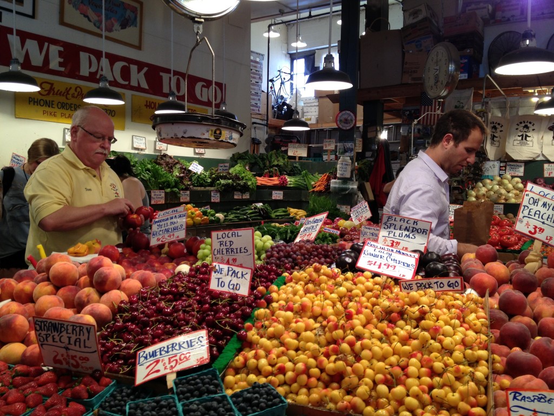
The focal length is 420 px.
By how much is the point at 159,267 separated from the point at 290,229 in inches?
89.3

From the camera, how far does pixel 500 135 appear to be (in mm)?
7016

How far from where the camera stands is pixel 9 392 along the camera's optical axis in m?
1.44

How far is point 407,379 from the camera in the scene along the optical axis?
1427 millimetres

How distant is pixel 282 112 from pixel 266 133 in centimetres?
139

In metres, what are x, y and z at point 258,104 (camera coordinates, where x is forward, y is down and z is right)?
(12.30, -3.01, -0.54)

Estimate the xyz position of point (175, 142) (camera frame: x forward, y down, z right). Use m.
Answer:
(2.58, -0.40, -0.62)

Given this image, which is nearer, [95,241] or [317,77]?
[95,241]

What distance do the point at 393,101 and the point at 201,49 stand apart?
4.38 m

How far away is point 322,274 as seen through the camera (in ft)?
6.93

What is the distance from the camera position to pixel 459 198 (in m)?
6.62

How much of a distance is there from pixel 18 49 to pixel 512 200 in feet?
26.8

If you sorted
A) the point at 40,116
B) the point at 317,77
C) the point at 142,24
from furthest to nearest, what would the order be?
the point at 142,24, the point at 40,116, the point at 317,77

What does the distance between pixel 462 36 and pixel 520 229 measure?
5437 millimetres

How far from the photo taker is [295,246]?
2791 millimetres

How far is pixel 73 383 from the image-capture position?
1.56m

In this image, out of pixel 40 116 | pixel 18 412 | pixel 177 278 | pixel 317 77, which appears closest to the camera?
pixel 18 412

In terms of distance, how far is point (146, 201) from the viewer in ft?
15.3

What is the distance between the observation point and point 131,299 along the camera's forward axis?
204 cm

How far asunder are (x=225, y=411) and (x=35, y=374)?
86cm

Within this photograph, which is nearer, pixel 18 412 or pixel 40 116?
pixel 18 412

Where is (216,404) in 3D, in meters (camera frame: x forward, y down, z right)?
(1.30, 0.61, -0.19)
